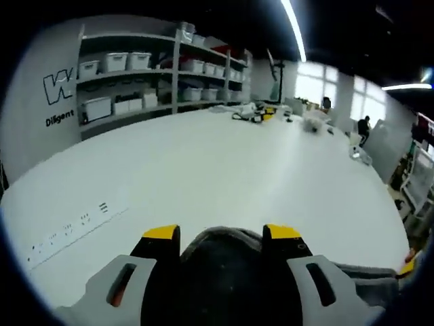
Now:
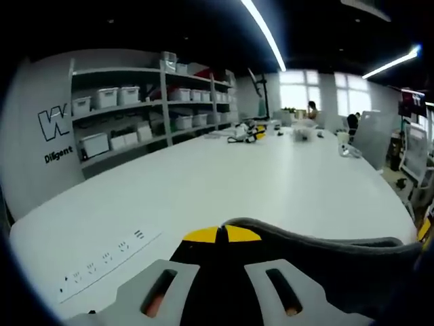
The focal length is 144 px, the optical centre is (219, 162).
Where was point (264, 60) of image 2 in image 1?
[286, 47]
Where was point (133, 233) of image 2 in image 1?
[98, 205]
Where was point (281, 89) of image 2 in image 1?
[297, 78]
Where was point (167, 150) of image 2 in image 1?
[167, 119]
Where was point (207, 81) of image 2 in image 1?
[223, 56]
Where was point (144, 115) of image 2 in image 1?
[152, 82]
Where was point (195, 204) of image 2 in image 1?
[174, 179]
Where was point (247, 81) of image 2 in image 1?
[264, 64]
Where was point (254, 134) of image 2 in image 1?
[262, 115]
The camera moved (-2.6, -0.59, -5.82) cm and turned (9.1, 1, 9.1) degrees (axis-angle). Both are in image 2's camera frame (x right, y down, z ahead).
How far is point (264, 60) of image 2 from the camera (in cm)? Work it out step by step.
Match in image 1: (286, 47)
Lens distortion: too large to triangulate
Depth ≈ 401.2 cm
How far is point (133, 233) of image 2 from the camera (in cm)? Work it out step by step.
Match in image 1: (98, 205)
Lens distortion: too large to triangulate
Depth ≈ 21.6 cm
